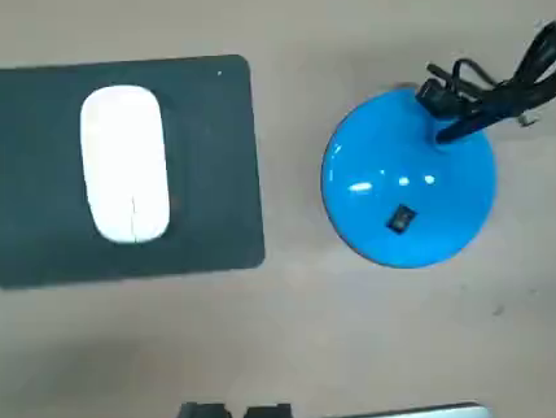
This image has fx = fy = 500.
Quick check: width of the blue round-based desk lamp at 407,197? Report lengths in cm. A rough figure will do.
Just about 14 centimetres.

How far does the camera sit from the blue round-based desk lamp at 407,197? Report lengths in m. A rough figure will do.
That's 0.39 metres.

